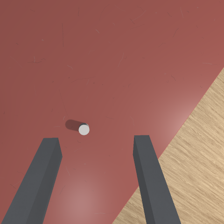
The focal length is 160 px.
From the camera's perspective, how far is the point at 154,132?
300 millimetres

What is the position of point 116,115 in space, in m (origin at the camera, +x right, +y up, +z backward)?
(0.009, -0.007, -0.284)

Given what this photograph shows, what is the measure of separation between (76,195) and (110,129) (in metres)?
0.131

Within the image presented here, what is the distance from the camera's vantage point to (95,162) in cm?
28.6

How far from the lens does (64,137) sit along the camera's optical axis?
0.272 m

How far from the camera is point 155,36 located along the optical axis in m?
0.282

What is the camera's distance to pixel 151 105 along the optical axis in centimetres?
29.4

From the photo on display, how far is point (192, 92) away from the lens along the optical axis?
12.02 inches

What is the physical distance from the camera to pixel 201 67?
0.304 metres

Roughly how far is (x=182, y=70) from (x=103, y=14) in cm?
16.6

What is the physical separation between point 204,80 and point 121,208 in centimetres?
28.0

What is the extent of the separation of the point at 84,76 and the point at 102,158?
145 mm

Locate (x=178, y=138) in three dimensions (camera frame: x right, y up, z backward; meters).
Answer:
(0.437, -0.175, -1.102)

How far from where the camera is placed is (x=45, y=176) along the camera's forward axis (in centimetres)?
10.4

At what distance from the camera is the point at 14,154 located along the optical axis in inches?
10.26

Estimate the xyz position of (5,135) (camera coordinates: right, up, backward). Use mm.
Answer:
(-168, -37, -255)
